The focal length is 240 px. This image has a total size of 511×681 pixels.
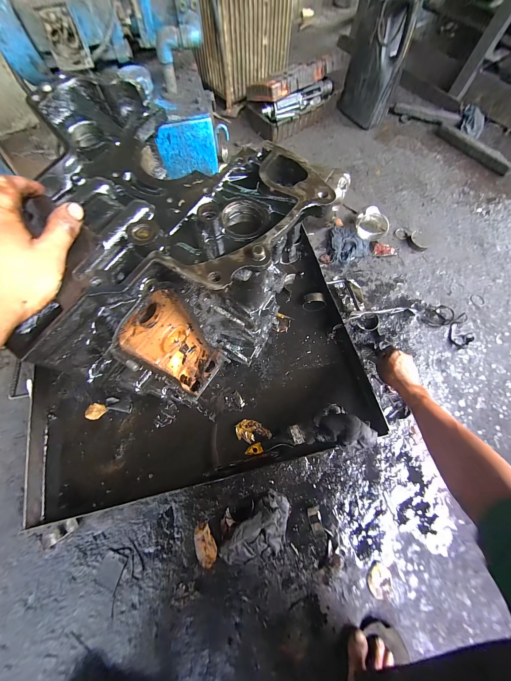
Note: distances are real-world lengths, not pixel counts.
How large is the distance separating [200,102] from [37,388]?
81.9 centimetres

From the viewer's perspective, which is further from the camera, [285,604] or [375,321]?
[375,321]

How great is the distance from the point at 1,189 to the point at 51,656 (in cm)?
82.6

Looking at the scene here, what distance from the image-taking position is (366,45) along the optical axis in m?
0.906

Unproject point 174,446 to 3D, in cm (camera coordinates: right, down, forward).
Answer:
(-26.1, 34.4, 78.8)

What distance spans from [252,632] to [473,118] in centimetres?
185.8

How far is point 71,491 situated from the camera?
1.890ft

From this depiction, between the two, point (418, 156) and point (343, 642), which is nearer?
point (343, 642)

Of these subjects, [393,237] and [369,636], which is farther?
[393,237]

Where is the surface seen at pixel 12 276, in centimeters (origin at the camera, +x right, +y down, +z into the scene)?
(-18.8, -5.0, 18.8)

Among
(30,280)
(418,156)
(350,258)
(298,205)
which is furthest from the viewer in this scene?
(418,156)

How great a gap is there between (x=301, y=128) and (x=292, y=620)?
1581 millimetres

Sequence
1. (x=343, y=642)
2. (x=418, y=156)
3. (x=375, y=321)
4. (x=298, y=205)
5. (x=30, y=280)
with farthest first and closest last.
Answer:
1. (x=418, y=156)
2. (x=375, y=321)
3. (x=343, y=642)
4. (x=298, y=205)
5. (x=30, y=280)

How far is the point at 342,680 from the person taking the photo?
0.445 metres

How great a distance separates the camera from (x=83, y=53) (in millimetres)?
546

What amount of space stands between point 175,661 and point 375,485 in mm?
533

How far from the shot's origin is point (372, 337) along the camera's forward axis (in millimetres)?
704

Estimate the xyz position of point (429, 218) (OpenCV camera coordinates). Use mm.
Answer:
(635, -448, 892)

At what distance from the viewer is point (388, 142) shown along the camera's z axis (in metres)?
1.045

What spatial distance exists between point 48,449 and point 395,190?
139.8 cm

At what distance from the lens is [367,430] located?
1.788ft

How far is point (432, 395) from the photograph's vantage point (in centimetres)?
65.0

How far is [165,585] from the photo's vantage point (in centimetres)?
51.8
